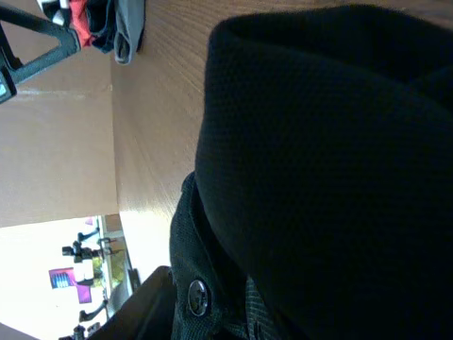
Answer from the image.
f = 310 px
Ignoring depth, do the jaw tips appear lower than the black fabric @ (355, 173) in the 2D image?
yes
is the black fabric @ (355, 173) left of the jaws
no
